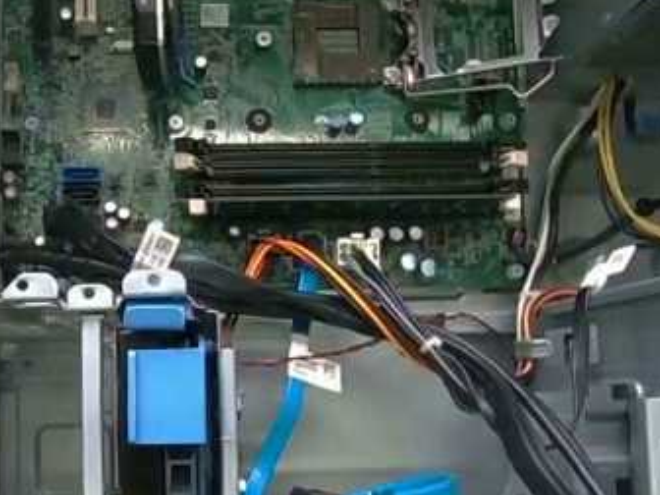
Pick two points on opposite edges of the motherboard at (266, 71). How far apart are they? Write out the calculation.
Real span ≈ 24.3 cm
Endpoints: (1, 69), (537, 75)
Span in the image = √((537 − 1)² + (75 − 69)²) = 536 px
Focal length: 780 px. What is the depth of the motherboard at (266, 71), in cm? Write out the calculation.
Depth = focal length × real span / span in the image = 780 × 24.3 / 536 = 35.4 cm
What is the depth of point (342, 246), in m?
0.340
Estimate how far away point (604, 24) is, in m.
0.307
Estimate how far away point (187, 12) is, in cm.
36.7
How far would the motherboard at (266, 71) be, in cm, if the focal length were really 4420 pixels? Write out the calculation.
Depth = focal length × real span / span in the image = 4420 × 24.3 / 536 = 200.4 cm
